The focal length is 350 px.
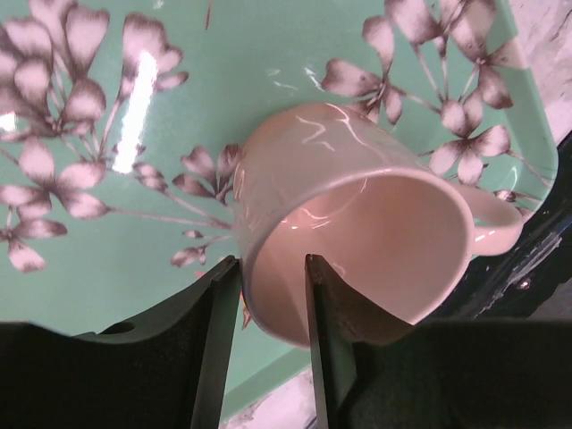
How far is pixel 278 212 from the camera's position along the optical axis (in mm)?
114

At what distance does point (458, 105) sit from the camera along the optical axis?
0.643ft

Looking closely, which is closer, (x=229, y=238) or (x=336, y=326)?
(x=336, y=326)

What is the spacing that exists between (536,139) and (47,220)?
0.284m

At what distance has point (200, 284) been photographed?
107mm

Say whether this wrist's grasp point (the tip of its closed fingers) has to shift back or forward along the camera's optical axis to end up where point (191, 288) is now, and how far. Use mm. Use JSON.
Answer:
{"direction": "back", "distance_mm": 46}

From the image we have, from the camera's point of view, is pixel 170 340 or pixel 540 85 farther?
pixel 540 85

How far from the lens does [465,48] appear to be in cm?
17.9

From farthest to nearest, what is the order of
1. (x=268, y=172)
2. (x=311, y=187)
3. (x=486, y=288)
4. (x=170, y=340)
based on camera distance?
(x=486, y=288) → (x=268, y=172) → (x=311, y=187) → (x=170, y=340)

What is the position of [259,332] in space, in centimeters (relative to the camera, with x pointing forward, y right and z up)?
(27.5, -2.3, -8.8)

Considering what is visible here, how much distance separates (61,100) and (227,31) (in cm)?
8.2

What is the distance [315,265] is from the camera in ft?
0.412

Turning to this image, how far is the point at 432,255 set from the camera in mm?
151

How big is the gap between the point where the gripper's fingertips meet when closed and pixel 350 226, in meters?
0.065

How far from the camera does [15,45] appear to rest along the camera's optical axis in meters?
0.144

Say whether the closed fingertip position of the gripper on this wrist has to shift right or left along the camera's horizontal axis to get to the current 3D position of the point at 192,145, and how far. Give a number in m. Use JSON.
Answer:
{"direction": "left", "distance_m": 0.043}

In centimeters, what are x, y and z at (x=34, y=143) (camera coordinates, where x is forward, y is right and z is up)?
(16.6, -12.2, 3.6)

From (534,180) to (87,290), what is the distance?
298 millimetres

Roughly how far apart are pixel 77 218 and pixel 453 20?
0.725ft

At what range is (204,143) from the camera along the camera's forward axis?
0.594 ft

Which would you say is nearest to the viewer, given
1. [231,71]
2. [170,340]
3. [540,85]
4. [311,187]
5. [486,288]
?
[170,340]

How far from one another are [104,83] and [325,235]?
0.438 feet

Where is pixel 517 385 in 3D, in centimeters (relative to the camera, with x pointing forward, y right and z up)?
(3.0, 2.0, -1.4)

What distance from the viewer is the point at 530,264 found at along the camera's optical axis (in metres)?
0.292

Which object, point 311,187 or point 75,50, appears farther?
point 75,50

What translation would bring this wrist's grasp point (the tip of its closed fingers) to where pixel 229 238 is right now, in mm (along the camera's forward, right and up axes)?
(68, -30, 7)

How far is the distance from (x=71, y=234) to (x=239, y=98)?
12.1 cm
